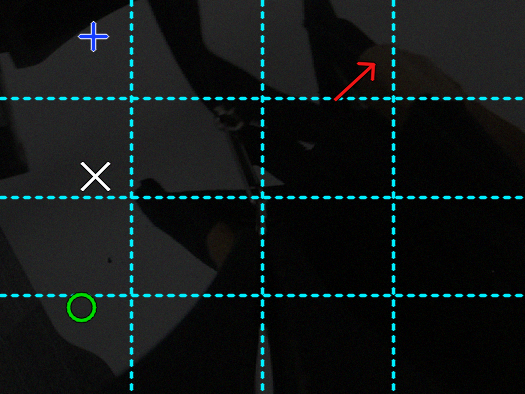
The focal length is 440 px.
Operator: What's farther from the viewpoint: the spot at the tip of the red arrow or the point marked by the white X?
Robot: The point marked by the white X, by depth.
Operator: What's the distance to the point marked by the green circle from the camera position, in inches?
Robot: I'd estimate 14.9 in.
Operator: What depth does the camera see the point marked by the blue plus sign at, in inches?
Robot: 16.9 in, roughly.
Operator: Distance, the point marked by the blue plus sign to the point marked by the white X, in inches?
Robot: ~5.6 in
